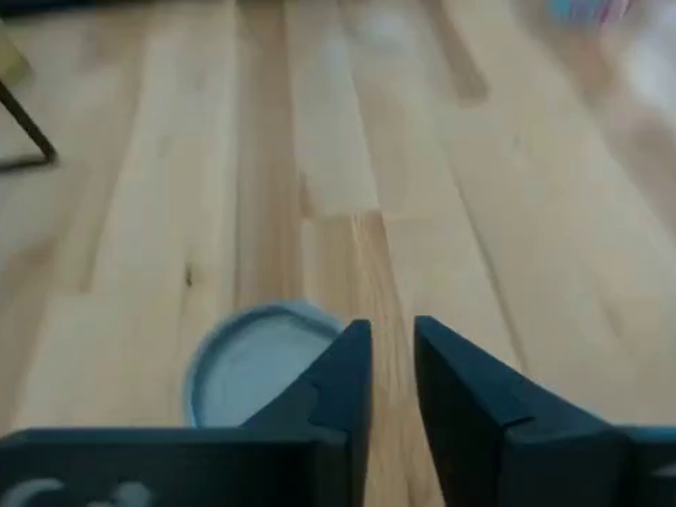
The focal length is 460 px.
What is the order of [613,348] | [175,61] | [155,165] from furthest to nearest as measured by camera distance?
[175,61]
[155,165]
[613,348]

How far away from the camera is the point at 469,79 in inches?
12.16

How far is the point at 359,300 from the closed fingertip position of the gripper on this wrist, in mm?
106

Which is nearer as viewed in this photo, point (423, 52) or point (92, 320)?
point (92, 320)

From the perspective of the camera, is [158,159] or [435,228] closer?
[435,228]

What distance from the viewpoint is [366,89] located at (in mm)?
314

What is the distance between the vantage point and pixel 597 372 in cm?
18.4

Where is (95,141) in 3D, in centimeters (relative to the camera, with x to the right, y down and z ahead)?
(-16.3, -7.5, 30.8)

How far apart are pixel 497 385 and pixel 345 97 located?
271mm

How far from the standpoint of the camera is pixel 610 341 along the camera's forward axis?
7.51 inches

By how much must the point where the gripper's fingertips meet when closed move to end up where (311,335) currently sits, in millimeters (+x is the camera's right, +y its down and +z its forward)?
(-23, 12, 67)

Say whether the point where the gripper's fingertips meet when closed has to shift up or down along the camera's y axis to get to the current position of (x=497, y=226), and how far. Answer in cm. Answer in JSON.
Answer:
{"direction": "up", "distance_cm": 3.4}

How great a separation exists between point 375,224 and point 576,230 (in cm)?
10.2

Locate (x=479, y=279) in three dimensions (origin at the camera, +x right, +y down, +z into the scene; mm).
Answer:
(67, 12, 215)

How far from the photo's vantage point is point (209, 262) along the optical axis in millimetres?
238

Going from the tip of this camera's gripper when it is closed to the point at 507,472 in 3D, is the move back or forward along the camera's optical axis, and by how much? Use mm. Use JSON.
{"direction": "back", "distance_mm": 52}

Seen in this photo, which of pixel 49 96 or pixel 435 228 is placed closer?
pixel 435 228

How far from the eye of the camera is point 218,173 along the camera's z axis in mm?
277

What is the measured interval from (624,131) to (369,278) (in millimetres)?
180

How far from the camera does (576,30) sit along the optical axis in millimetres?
332

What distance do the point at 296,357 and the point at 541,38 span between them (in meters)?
0.301

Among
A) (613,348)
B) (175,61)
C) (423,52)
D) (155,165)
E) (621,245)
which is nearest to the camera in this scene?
(613,348)

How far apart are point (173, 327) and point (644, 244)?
23.1cm

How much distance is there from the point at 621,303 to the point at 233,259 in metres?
0.186

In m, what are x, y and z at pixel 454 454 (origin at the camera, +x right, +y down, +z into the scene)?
(0.020, 0.034, 0.077)

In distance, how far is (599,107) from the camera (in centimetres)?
27.9

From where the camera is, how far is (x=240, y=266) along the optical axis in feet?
0.768
